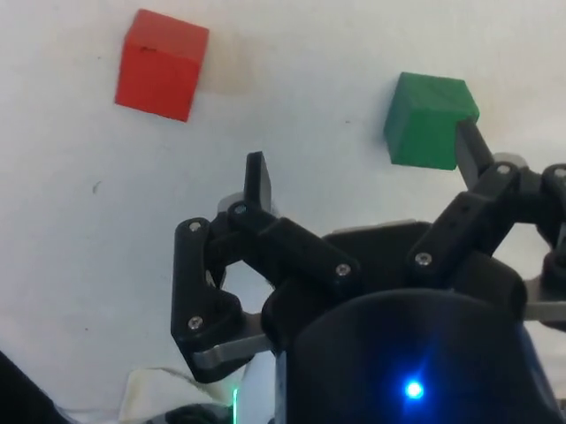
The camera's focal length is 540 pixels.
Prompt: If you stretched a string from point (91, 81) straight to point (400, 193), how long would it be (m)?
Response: ~0.269 meters

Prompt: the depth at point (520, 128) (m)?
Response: ~0.433 meters

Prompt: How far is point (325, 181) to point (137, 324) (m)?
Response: ~0.284 meters

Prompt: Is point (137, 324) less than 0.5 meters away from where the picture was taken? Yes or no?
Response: No

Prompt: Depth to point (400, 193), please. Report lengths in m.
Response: ~0.477 meters

